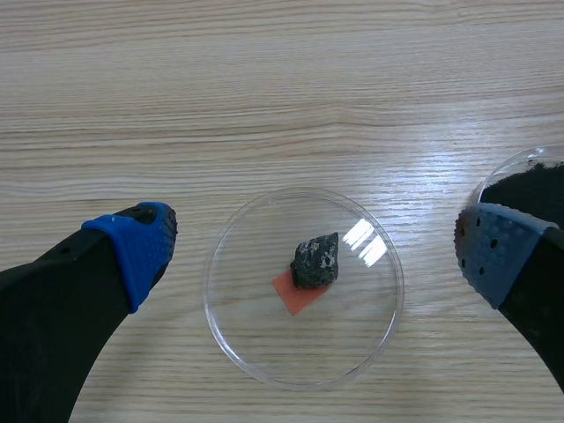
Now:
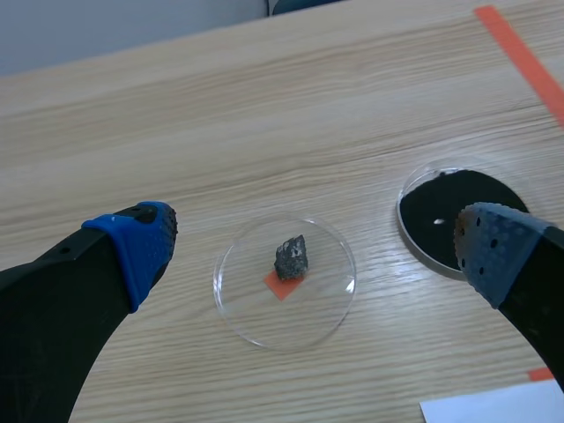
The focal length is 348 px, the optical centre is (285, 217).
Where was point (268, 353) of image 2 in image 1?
[267, 386]
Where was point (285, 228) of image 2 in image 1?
[311, 210]
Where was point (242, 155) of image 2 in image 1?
[262, 91]
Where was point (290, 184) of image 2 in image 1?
[324, 146]
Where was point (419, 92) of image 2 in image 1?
[524, 35]
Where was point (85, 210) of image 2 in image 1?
[37, 138]
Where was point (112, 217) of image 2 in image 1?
on the gripper
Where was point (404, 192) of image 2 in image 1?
[483, 185]
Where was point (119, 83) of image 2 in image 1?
out of view
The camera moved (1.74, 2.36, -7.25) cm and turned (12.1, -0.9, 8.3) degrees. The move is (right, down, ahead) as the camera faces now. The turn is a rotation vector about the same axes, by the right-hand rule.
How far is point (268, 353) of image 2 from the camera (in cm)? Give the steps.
Match in image 1: (267, 386)
Lens distortion: small
With the camera's turn undone = (267, 386) rotated by (-12.1, 0.9, -8.3) degrees = (304, 489)
Shift in y = 489 - 353 = 136 px
Pixels from centre = 489 - 217 = 272 px
Depth = (focal length × move down - pixels from centre × move ahead) / shift = (348 × 2.36 - 272 × (-7.25)) / 136 = (821.28 - (-1972)) / 136 = 2793.28 / 136 = 20.5 cm
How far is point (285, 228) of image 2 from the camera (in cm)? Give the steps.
Match in image 1: (311, 210)
Lens distortion: small
With the camera's turn undone = (311, 210) rotated by (-12.1, 0.9, -8.3) degrees = (321, 280)
Shift in y = 280 - 228 = 52 px
Pixels from centre = 280 - 217 = 63 px
Depth = (focal length × move down - pixels from centre × move ahead) / shift = (348 × 2.36 - 63 × (-7.25)) / 52 = (821.28 - (-456.75)) / 52 = 1278.03 / 52 = 24.6 cm
